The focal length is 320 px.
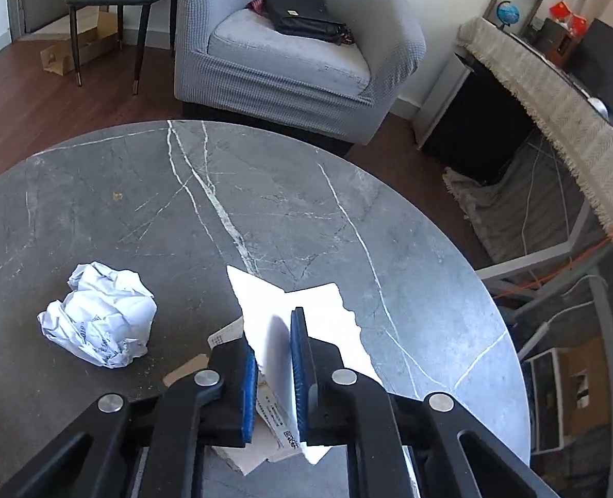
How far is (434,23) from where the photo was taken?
108.0 centimetres

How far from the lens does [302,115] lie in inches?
36.10

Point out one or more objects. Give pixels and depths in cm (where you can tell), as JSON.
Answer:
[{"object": "grey armchair", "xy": [301, 42], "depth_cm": 80.9}, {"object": "torn white paper wrapper", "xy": [276, 320], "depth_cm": 11.9}, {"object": "black bag", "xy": [301, 13], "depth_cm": 83.8}, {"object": "cloth-covered desk", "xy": [611, 165]}, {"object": "table", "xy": [18, 196], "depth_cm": 15.1}]

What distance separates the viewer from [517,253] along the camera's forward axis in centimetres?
113.5

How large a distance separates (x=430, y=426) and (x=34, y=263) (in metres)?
0.208

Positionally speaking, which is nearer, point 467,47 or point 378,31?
point 378,31

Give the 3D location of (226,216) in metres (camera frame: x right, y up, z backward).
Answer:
(-0.052, 0.021, -0.202)

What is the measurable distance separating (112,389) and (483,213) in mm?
1438

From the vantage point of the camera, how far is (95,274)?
0.412ft

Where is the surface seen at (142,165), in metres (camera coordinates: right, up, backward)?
(-0.118, 0.060, -0.201)

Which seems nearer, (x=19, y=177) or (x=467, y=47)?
(x=19, y=177)

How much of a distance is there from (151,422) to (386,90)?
950 millimetres

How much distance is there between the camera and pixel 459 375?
19.3 centimetres

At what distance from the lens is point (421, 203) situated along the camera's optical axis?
45.24 inches

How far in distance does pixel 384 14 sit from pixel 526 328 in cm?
113.7

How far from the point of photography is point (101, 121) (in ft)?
2.873

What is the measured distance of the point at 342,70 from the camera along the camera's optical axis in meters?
0.797
